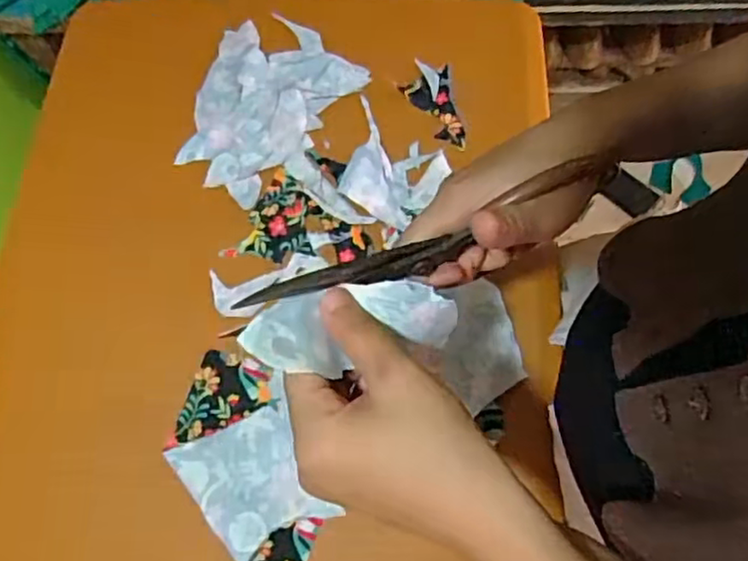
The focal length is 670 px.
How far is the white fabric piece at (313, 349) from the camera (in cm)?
29.1
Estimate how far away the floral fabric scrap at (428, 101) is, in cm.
61.8
